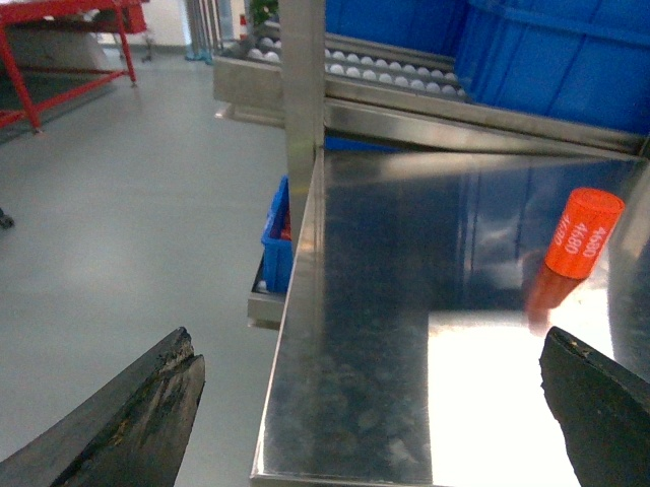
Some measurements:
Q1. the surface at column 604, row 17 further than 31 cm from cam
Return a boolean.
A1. True

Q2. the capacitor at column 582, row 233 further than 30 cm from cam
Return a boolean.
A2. True

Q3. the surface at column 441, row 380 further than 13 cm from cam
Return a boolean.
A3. True

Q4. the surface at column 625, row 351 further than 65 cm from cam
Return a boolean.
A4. False

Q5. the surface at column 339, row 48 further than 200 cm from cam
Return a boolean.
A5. False

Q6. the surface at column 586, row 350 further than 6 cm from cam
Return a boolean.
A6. True

